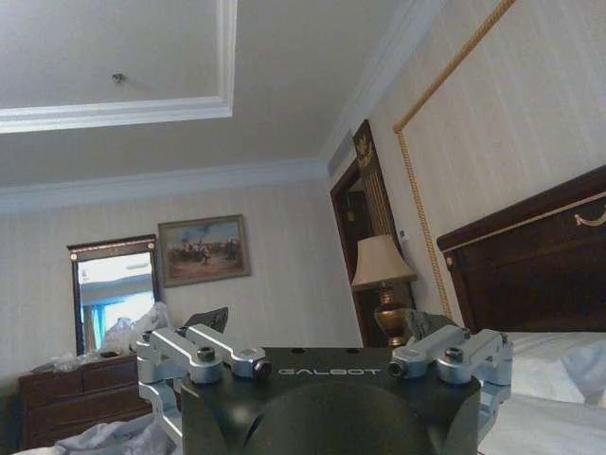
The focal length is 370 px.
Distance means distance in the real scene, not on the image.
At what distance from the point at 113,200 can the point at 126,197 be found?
0.121 m

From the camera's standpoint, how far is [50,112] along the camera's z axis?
8.284 feet

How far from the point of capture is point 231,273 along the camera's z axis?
139.44 inches

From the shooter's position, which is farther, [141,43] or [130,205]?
[130,205]

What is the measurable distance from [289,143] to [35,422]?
2.941m

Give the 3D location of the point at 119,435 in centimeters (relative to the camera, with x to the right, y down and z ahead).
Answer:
(-50.0, 57.4, 102.5)

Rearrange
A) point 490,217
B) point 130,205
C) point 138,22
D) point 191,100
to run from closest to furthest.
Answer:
point 490,217 → point 138,22 → point 191,100 → point 130,205

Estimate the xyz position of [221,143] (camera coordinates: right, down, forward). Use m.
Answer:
(-0.684, -0.762, 3.264)

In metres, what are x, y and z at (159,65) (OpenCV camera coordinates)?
(-0.886, -1.046, 2.343)

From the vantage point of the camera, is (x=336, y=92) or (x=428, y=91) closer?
(x=428, y=91)

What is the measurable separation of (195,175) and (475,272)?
9.089 feet

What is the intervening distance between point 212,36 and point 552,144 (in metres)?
1.878

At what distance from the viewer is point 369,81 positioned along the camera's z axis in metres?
2.677

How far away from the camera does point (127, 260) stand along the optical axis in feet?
10.996

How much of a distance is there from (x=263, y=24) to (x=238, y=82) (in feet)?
1.735

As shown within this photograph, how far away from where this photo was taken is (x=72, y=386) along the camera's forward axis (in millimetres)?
2626

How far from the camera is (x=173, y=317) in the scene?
3.348 m

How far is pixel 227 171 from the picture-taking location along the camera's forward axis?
3773 millimetres

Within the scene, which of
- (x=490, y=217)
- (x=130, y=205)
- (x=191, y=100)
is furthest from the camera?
(x=130, y=205)

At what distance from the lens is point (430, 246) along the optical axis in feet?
7.399

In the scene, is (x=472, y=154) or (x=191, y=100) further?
(x=191, y=100)

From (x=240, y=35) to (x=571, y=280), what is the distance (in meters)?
1.995

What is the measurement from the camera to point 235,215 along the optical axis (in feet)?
12.126
